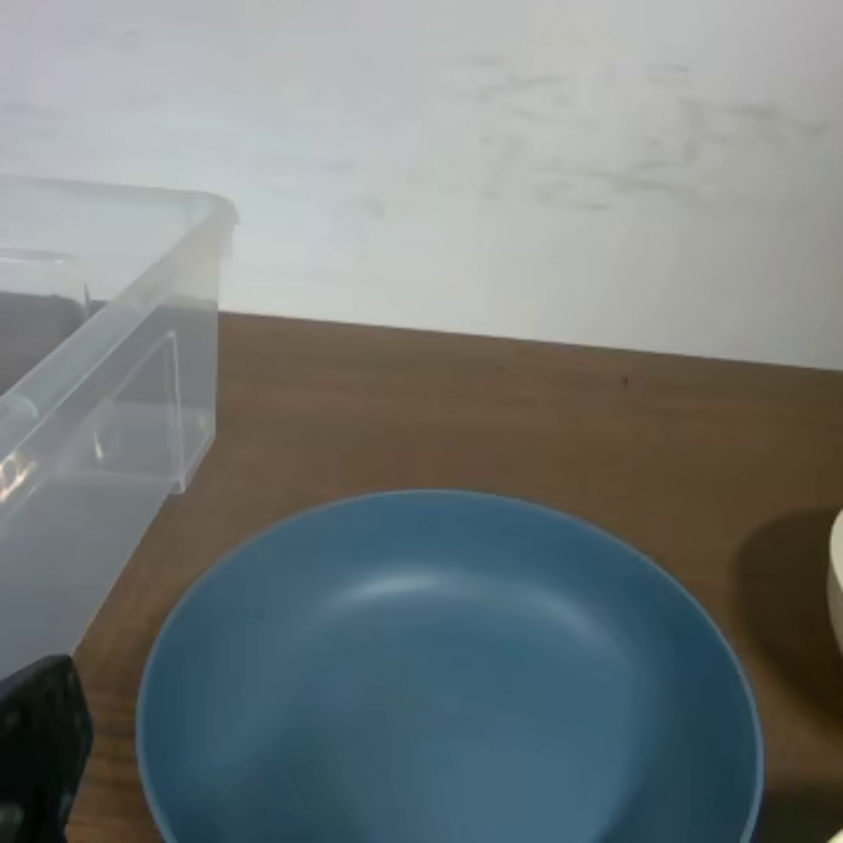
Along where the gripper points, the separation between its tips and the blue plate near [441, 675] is 17.1 centimeters.
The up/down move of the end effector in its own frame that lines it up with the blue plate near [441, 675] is 15.7 centimeters down.
